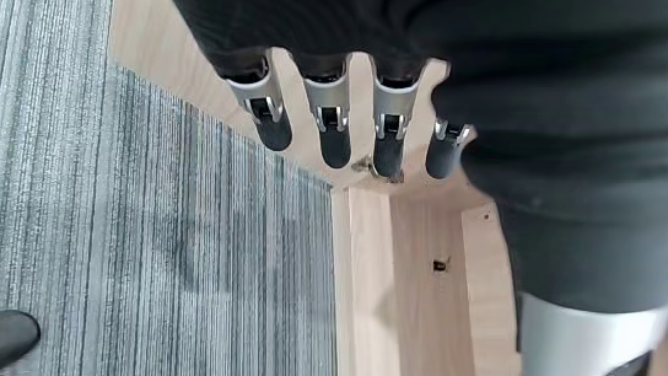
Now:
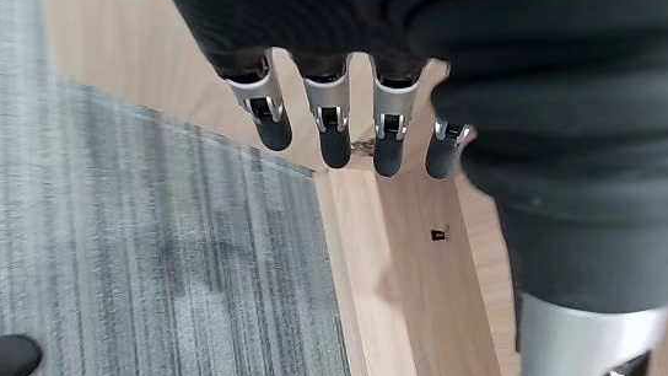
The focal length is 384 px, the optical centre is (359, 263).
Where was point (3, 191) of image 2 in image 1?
[31, 162]
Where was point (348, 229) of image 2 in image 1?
[357, 249]
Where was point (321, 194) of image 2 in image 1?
[335, 210]
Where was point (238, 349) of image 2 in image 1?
[236, 352]
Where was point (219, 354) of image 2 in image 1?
[216, 355]
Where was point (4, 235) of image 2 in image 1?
[25, 206]
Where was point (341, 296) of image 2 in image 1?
[341, 314]
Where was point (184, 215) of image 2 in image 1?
[204, 212]
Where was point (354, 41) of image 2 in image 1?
on the gripper
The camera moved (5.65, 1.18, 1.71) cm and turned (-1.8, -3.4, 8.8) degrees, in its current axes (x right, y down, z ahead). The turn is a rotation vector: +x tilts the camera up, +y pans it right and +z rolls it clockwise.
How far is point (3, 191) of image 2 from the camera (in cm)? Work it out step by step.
In image 1: (31, 162)
Lens distortion: small
Without the rotation = (31, 162) rotated by (1.8, 3.4, -8.8) degrees = (55, 202)
Shift in x = 55 - 3 = 52 px
Pixels from centre = 55 - 359 = -304 px
Depth = (focal length * move right - pixels from centre * move ahead) / shift = (384 * 5.65 - (-304) * 1.71) / 52 = (2169.6 - (-519.84)) / 52 = 2689.44 / 52 = 51.7 cm
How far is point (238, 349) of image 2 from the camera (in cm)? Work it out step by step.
In image 1: (236, 352)
Lens distortion: small
Without the rotation = (236, 352) rotated by (1.8, 3.4, -8.8) degrees = (275, 354)
Shift in x = 275 - 238 = 37 px
Pixels from centre = 275 - 359 = -84 px
Depth = (focal length * move right - pixels from centre * move ahead) / shift = (384 * 5.65 - (-84) * 1.71) / 37 = (2169.6 - (-143.64)) / 37 = 2313.24 / 37 = 62.5 cm
